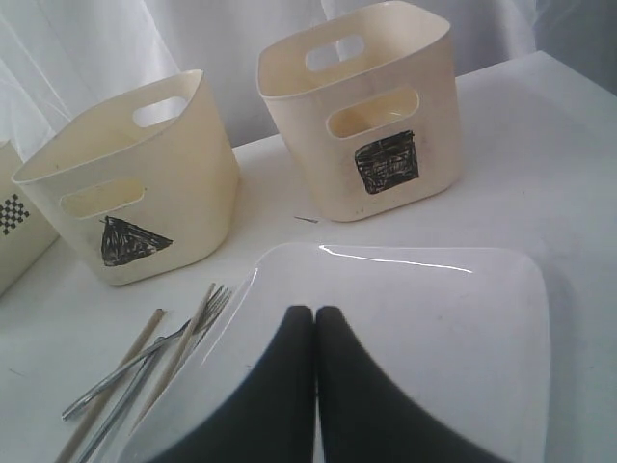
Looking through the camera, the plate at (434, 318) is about 33.1 centimeters away.
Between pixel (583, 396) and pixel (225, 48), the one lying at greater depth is pixel (225, 48).
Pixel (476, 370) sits 28.9 centimeters from the camera.
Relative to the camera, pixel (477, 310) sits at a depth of 32.4 centimeters.
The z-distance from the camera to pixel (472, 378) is 28.6 centimeters.
